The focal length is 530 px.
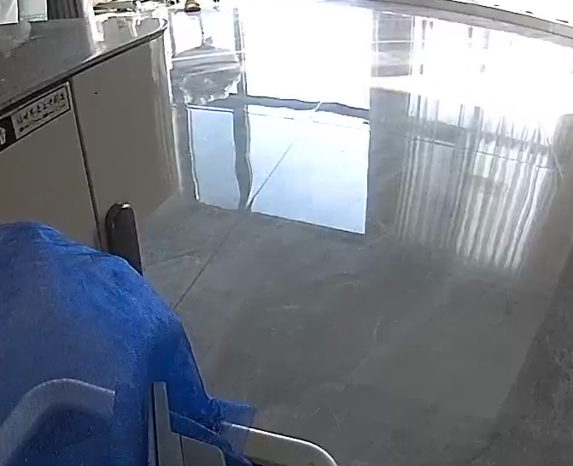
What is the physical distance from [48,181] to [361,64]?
5.655 ft

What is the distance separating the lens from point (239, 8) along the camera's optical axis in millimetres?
3034

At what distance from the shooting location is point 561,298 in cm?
83.1

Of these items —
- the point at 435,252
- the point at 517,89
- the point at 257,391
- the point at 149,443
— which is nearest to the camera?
the point at 149,443

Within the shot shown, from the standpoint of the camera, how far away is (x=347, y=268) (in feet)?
2.90

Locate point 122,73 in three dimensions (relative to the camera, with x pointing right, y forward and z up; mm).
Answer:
(-177, 555, 183)

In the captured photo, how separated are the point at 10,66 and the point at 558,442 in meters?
0.81

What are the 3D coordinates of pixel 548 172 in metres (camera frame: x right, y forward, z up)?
(0.704, 1.257, 0.165)

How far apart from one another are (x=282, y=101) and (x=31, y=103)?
121.4 cm

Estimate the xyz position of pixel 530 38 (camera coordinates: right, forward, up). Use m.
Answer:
(1.584, 2.856, 1.182)

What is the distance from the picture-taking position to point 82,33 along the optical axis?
631 mm

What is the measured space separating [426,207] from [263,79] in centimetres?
93.6

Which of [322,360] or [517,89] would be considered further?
[517,89]

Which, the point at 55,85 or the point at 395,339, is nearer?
the point at 55,85

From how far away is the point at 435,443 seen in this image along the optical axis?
23.43 inches

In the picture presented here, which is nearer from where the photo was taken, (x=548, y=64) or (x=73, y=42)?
(x=73, y=42)

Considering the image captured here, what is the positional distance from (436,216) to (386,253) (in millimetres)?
187

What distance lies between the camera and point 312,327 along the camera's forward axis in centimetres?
76.2

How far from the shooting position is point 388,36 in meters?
2.46

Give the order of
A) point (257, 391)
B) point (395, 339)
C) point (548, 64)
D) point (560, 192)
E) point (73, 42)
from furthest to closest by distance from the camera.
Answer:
point (548, 64) → point (560, 192) → point (395, 339) → point (257, 391) → point (73, 42)

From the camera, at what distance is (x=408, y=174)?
120.1 cm

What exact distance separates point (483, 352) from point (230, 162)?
72.9 centimetres

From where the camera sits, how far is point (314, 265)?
89.1cm
